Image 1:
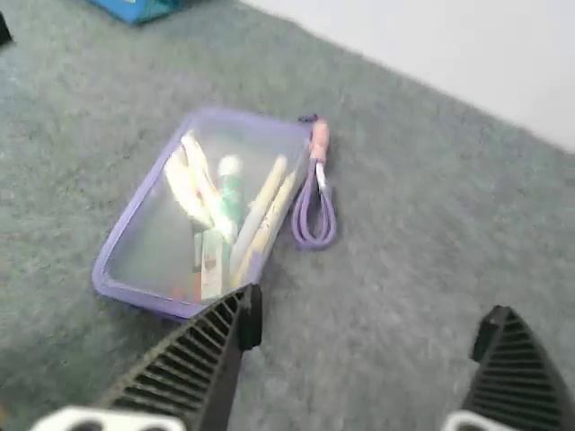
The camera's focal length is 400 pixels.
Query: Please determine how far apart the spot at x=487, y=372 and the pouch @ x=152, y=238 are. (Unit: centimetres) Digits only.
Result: 28.7
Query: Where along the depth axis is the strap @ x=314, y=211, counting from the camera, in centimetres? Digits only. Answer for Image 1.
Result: 36.0
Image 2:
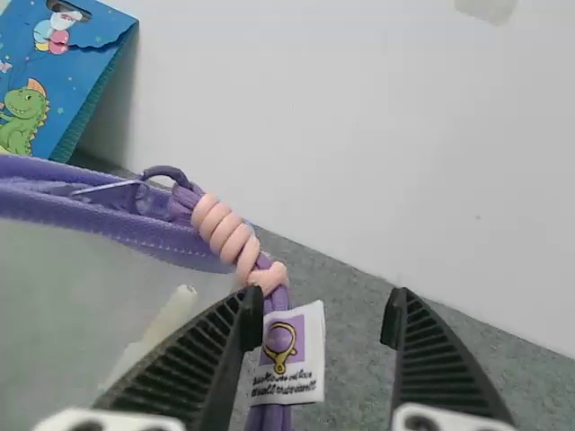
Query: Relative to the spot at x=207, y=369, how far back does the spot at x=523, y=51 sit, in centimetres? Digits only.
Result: 31.9
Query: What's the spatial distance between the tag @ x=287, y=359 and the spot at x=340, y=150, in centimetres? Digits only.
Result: 41.1
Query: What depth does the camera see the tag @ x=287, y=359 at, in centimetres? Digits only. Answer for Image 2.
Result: 12.5
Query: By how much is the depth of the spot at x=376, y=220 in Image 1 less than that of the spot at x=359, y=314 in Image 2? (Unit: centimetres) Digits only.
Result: 10.8
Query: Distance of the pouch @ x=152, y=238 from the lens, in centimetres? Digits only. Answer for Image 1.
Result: 32.5
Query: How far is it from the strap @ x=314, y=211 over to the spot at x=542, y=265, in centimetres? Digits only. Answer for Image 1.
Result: 20.2
